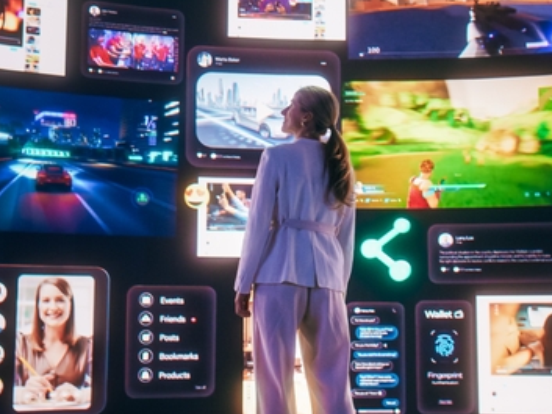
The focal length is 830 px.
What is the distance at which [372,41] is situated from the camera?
5.81m

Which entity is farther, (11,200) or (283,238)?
(11,200)

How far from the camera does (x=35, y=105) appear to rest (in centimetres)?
531

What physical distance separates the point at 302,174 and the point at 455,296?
9.16 feet

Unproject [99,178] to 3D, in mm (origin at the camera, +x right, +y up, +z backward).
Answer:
(-1125, 179, -5417)

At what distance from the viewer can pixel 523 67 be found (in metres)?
5.67

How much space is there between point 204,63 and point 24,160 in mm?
1349

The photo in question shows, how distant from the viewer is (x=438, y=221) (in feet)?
18.5

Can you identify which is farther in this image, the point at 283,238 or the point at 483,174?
the point at 483,174

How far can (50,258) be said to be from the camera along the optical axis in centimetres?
532

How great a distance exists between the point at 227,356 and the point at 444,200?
180cm

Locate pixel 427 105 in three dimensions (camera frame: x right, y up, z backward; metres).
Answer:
(1.05, 0.70, -5.70)

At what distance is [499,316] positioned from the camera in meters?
5.50

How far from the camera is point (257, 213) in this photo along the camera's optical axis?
3.13m

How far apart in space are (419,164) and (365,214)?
0.51 metres

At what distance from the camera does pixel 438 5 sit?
5.80 metres

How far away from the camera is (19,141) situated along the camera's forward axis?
17.2 ft

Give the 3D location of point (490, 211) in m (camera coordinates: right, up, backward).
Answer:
(1.46, -0.03, -5.56)

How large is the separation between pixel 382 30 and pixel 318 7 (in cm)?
49

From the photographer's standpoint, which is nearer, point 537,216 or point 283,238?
point 283,238

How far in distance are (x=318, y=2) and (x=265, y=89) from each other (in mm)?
785
